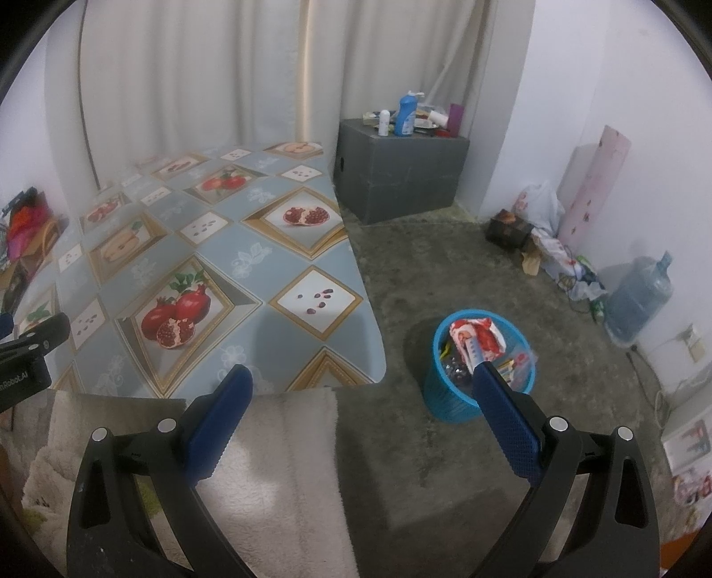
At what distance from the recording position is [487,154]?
109.3 cm

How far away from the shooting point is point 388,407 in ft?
2.117

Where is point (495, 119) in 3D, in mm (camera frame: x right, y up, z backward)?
(613, 806, -973)

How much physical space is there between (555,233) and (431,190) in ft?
2.421

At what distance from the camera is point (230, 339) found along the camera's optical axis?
0.735ft

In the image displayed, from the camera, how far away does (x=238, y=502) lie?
0.147 meters

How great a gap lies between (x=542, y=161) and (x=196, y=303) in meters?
1.556

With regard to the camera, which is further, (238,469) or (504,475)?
(504,475)

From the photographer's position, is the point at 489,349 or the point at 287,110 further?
the point at 287,110

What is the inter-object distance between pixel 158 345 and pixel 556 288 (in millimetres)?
1339

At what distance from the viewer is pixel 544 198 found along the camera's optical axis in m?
1.136

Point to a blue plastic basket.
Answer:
(450, 398)

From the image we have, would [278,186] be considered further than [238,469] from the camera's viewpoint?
Yes

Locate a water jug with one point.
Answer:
(641,296)

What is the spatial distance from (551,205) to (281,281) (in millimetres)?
1441

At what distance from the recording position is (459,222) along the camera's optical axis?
126.6 cm

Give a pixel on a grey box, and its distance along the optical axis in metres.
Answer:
[401,174], 1.023 metres

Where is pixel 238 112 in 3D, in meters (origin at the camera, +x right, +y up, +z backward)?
(-0.547, 0.796, -0.920)

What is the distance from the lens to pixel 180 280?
0.858 feet

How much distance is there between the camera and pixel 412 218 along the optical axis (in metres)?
1.227
